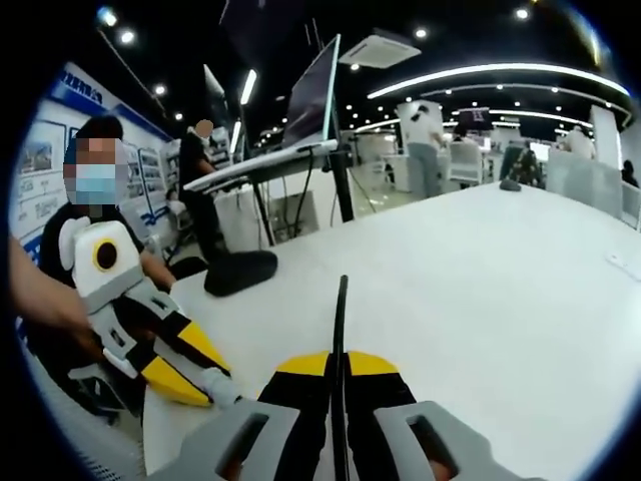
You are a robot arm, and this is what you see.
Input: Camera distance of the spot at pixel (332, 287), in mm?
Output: About 217 mm
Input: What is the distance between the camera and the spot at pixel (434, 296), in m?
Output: About 0.174 m
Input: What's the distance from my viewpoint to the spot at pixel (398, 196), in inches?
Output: About 146.4 in
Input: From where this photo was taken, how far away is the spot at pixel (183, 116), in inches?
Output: About 111.9 in
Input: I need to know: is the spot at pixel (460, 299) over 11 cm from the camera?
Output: Yes
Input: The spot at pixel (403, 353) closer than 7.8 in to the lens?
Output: Yes
